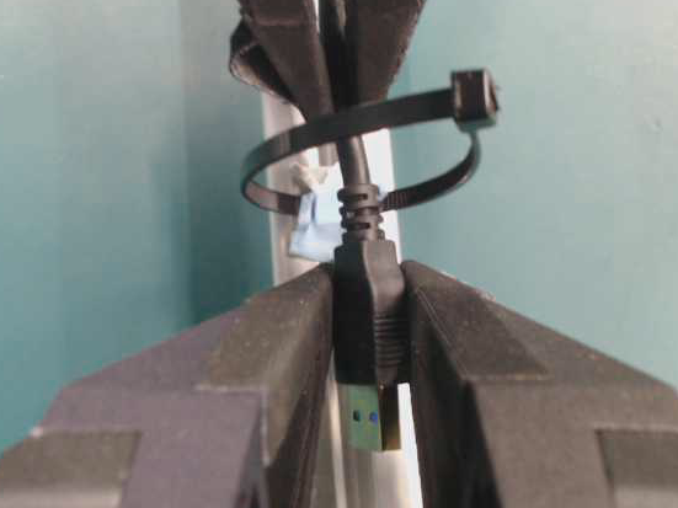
* **depth reading for the surface at (44,41):** 21.7 centimetres
* **depth at the surface at (426,52):** 22.2 centimetres
* **the surface at (9,219) / the surface at (44,41) distance:** 5.1 centimetres
* **the surface at (372,190) depth (from camera):** 15.6 centimetres
* **the surface at (9,219) depth estimate:** 20.8 centimetres
* **depth at the surface at (551,78):** 22.3 centimetres
* **Euclidean the surface at (426,52)–the surface at (667,51):** 7.1 centimetres
* **range to the surface at (155,153):** 21.3 centimetres
